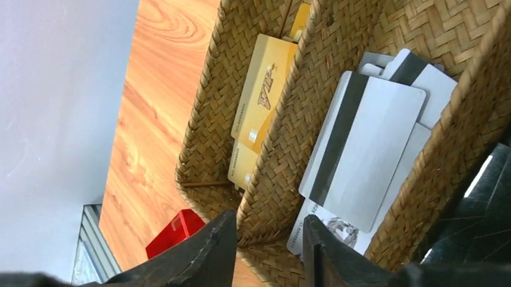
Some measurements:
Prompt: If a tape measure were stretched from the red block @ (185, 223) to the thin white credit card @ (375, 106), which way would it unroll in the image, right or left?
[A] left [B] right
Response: B

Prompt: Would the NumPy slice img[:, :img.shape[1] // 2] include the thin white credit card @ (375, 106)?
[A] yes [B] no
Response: B

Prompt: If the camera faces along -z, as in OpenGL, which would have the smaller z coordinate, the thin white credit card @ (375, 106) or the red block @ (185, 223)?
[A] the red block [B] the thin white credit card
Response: A

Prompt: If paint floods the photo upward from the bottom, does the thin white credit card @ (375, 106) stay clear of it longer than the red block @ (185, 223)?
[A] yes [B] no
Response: A

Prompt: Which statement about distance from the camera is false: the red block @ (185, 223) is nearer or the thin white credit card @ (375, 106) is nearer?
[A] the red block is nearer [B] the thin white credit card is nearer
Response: A

